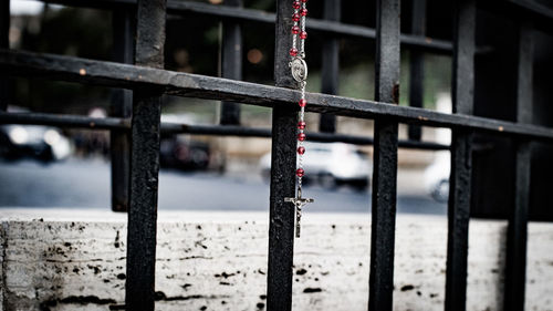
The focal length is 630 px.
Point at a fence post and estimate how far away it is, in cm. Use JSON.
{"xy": [121, 112], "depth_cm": 80.9}
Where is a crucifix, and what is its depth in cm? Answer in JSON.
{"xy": [299, 208], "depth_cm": 57.0}
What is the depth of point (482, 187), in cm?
87.9
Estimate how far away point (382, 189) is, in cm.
61.7
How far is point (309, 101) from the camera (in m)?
0.576
